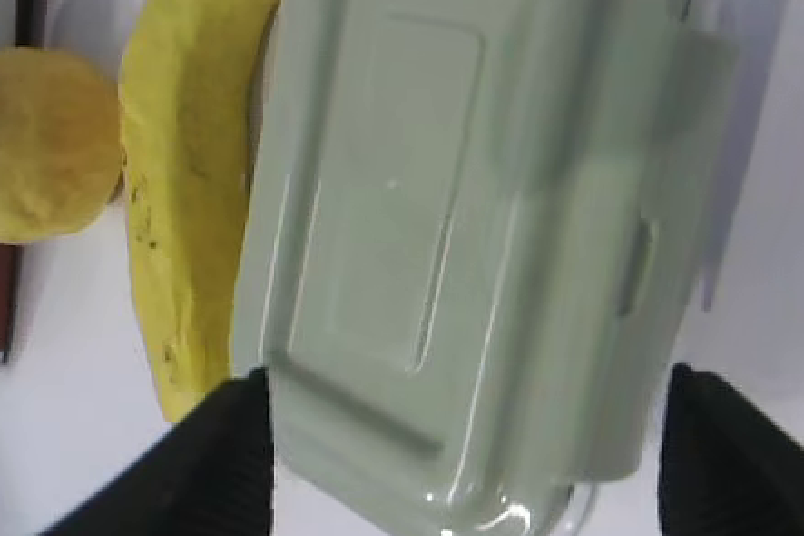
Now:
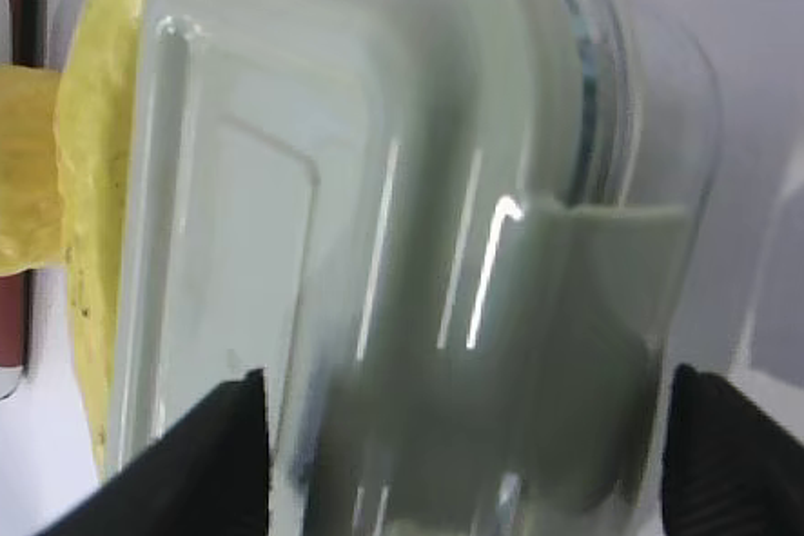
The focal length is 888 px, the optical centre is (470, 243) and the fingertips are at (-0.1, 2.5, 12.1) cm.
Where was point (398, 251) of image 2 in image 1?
[567, 76]
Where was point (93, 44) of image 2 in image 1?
[166, 9]
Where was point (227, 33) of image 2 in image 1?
out of view
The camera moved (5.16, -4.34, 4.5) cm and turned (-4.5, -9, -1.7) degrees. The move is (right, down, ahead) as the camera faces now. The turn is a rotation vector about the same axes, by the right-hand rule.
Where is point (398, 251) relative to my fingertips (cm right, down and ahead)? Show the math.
Same point in image 1: (567, 76)
Lens distortion: small
With the camera's turn undone = (567, 76) rotated by (4.5, 9, 1.7) degrees = (721, 1)
Shift in x = 721 - 398 = 323 px
Pixels from centre = 721 - 470 = 251 px
Depth = (focal length · move right - pixels from centre · move ahead) / shift = (888 · 5.16 - 251 · 4.5) / 323 = (4582.08 - 1129.5) / 323 = 3452.58 / 323 = 10.7 cm
Right of the camera = (x - centre x) · depth / focal length = (398 - 470) · 10.7 / 888 = -0.9 cm
Down from the camera = (y - centre y) · depth / focal length = (251 - 243) · 10.7 / 888 = 0.1 cm
Offset = (right, down, depth) - fingertips = (-0.9, 0.1, 10.7) - (-0.1, 2.5, 12.1) = (-0.8, -2.4, -1.4) cm
Between the fingers? no
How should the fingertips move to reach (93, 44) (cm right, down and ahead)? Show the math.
Same point in image 1: (166, 9)
Lens distortion: small
With the camera's turn undone = (166, 9) rotated by (4.5, 9, 1.7) degrees = (318, -63)
Shift in x = 318 - 93 = 225 px
Pixels from centre = 318 - 470 = -152 px
Depth = (focal length · move right - pixels from centre · move ahead) / shift = (888 · 5.16 - (-152) · 4.5) / 225 = (4582.08 - (-684)) / 225 = 5266.08 / 225 = 23.4 cm
Right of the camera = (x - centre x) · depth / focal length = (93 - 470) · 23.4 / 888 = -9.9 cm
Down from the camera = (y - centre y) · depth / focal length = (44 - 243) · 23.4 / 888 = -5.2 cm
Offset = (right, down, depth) - fingertips = (-9.9, -5.2, 23.4) - (-0.1, 2.5, 12.1) = (-9.8, -7.7, 11.3) cm
Between the fingers? no
